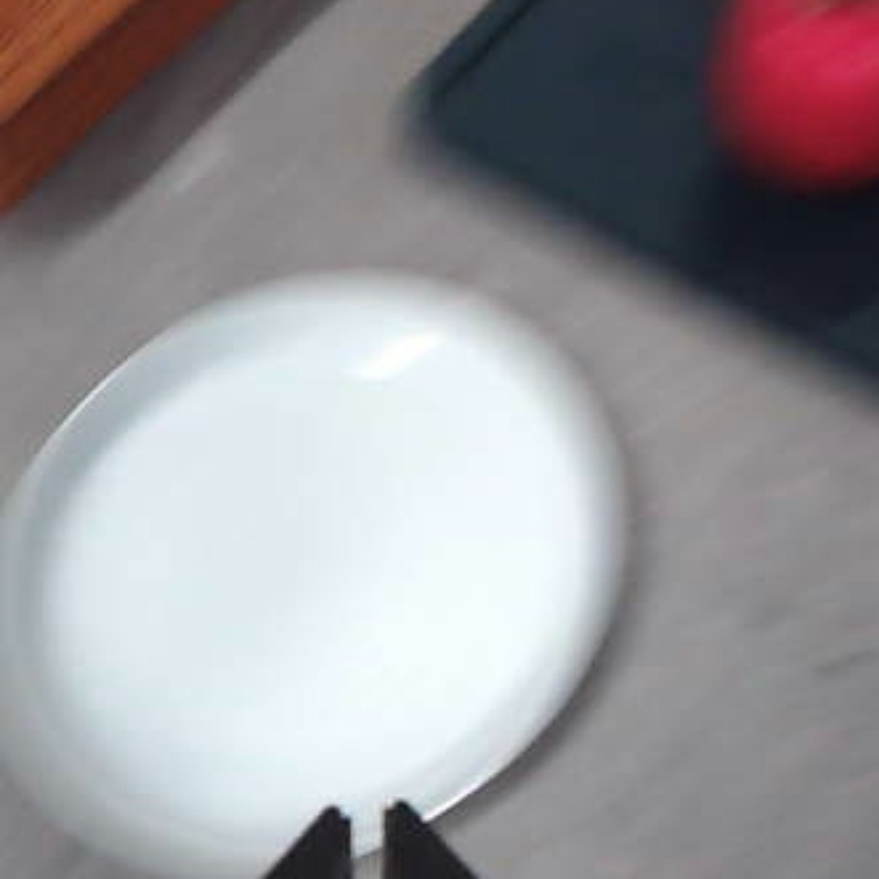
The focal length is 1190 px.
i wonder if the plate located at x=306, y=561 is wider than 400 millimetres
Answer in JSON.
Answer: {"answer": false}
